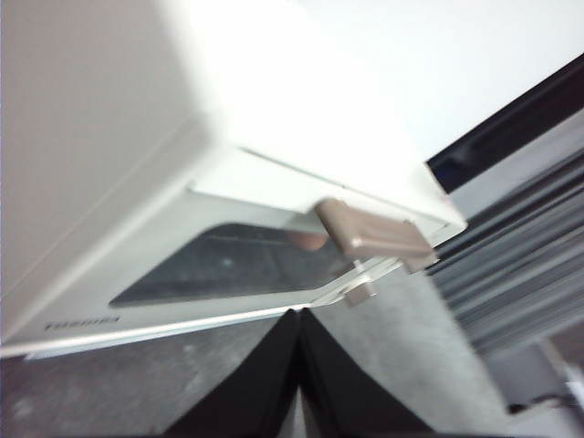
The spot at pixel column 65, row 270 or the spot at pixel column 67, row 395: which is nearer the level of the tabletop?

The spot at pixel column 67, row 395.

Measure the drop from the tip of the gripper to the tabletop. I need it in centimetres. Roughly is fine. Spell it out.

Nineteen centimetres.

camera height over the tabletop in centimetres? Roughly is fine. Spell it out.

Twenty-six centimetres.

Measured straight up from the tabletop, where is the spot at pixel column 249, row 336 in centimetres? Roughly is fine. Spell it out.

Zero centimetres.

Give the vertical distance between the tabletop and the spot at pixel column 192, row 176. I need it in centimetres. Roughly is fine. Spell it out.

Eighteen centimetres.

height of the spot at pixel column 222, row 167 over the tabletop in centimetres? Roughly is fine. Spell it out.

Nineteen centimetres.

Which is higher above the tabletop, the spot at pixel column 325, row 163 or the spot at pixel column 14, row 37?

The spot at pixel column 325, row 163.

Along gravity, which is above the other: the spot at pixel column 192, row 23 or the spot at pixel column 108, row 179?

The spot at pixel column 192, row 23.

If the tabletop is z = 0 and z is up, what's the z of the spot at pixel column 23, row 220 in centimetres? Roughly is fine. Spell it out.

Ten centimetres.

